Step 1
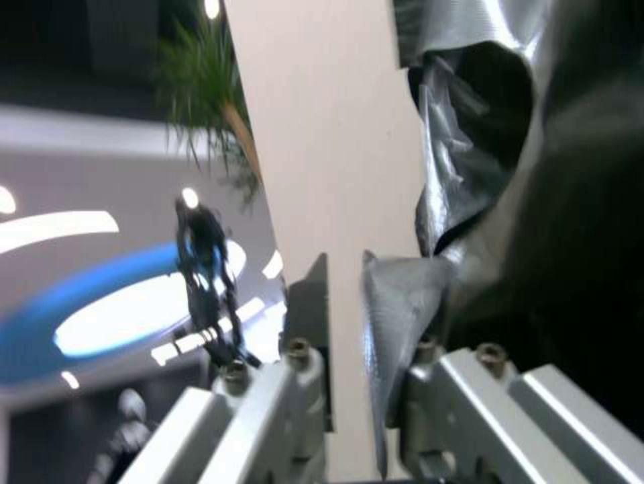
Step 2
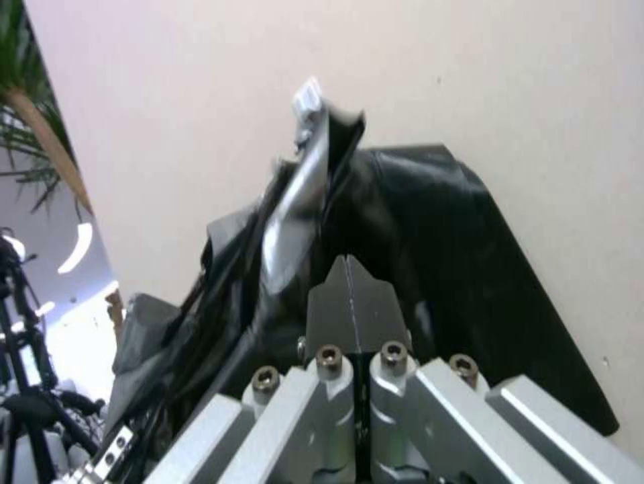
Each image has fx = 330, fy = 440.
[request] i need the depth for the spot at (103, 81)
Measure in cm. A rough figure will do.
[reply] 74
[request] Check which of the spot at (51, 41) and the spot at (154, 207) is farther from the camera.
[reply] spot at (51, 41)
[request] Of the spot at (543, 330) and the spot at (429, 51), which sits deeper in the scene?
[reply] spot at (429, 51)
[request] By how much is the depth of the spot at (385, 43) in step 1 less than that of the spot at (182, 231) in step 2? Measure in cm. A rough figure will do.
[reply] 19
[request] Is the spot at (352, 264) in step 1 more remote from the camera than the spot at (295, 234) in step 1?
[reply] No
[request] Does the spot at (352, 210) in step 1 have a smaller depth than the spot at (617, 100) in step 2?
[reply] No
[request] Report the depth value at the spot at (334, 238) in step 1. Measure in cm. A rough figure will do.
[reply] 58
